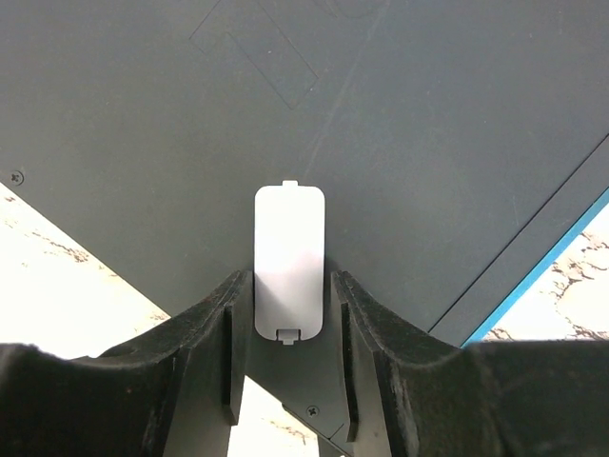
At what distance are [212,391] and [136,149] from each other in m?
0.103

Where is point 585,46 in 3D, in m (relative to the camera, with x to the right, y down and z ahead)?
(0.110, -0.073, 0.146)

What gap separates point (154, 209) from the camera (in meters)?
0.150

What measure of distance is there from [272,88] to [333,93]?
0.078ft

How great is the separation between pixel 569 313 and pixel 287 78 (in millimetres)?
196

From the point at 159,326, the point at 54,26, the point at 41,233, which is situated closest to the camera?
the point at 159,326

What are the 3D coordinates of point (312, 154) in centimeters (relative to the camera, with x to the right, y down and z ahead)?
(0.2, -3.0, 14.9)

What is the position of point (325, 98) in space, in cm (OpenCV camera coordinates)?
(0.7, -5.2, 14.6)

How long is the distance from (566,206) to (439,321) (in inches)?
2.80

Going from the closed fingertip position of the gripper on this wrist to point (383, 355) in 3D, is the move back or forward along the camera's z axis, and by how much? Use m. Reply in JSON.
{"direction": "back", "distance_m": 0.083}

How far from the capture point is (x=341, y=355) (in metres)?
0.120

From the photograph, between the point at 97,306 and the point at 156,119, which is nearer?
the point at 156,119

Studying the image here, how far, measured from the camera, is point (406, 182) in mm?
151

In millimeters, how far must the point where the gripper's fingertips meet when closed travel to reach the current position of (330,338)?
32

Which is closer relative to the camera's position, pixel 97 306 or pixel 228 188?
pixel 228 188

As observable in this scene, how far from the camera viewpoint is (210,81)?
144mm

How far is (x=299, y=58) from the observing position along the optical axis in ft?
0.472

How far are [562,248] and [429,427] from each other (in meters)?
0.146

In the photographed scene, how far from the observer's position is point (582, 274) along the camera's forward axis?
203mm

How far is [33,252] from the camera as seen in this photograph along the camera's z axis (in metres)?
0.194

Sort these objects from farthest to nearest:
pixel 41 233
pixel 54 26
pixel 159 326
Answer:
pixel 41 233
pixel 54 26
pixel 159 326

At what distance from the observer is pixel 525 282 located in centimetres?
15.8

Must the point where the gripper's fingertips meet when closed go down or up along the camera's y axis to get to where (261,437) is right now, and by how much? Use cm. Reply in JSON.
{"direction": "down", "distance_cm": 9.7}

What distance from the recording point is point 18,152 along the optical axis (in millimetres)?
145

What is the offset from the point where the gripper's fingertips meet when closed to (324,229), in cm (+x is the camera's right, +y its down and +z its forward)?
(1.3, -2.0, 0.3)

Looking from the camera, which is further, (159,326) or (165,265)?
(165,265)
